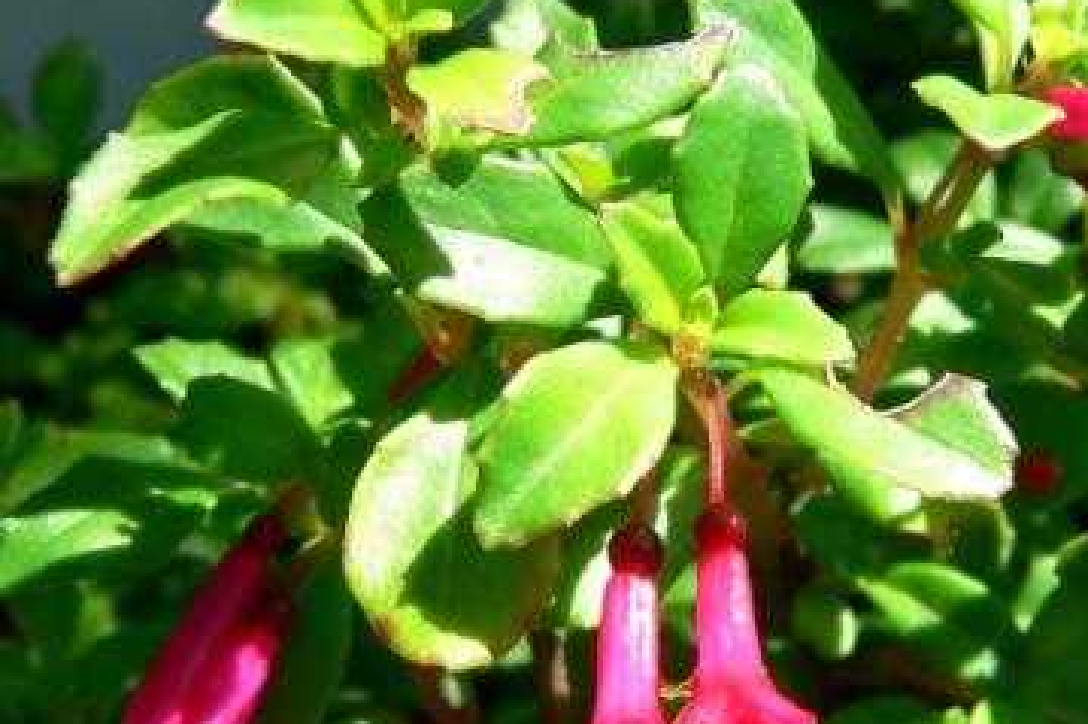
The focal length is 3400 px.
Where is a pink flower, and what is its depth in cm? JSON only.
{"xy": [734, 689], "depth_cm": 18.5}
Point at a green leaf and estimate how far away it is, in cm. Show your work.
Location: (437, 543)
Edges: (416, 416), (459, 667)
Apparent size = √((459 − 416)² + (667 − 416)²) = 255 px
Real size ≈ 1.4 cm
Depth = focal length × real size ÷ apparent size = 3400 × 1.4 ÷ 255 = 18.7 cm
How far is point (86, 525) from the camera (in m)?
0.21
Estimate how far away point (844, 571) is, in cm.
22.1
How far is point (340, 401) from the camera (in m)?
0.23
